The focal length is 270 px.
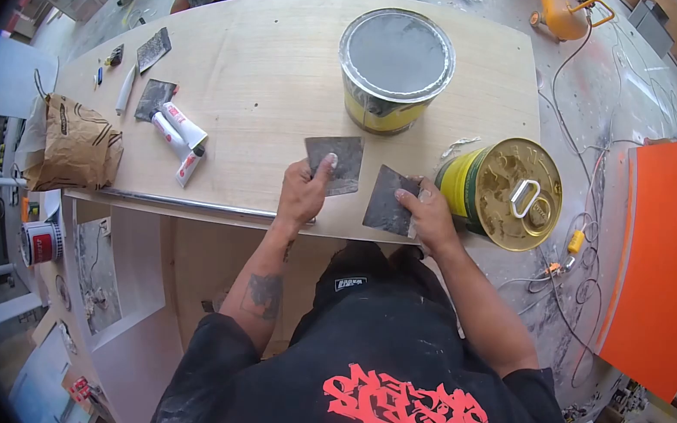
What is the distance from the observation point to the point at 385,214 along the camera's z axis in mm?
451

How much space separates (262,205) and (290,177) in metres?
0.177

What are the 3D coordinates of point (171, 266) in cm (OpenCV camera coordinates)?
(-101.0, 32.6, 133.5)

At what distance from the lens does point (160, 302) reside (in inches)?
50.36

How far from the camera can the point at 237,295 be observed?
0.354 meters

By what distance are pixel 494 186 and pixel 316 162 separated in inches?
10.44

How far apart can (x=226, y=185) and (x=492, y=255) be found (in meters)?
1.421

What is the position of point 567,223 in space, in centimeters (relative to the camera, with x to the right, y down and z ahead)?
(157.0, 8.9, 133.3)

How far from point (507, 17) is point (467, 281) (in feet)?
6.501

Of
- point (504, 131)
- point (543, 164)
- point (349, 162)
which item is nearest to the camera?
point (543, 164)

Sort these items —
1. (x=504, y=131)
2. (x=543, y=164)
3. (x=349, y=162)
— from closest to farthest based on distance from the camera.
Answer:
(x=543, y=164) < (x=349, y=162) < (x=504, y=131)

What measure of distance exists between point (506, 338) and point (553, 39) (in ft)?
7.224

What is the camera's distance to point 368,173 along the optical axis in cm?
51.7

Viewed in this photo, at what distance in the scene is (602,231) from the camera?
131.1cm

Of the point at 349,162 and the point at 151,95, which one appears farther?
the point at 151,95

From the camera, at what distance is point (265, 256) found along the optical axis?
36.7cm

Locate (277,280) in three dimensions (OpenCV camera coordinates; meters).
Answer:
(-0.092, 0.100, 0.377)

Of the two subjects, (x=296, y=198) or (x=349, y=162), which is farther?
(x=349, y=162)

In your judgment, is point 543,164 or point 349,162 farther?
point 349,162

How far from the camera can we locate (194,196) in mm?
543

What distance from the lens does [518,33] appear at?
0.463m

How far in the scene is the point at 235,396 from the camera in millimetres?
175

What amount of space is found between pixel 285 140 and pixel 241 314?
0.343 meters
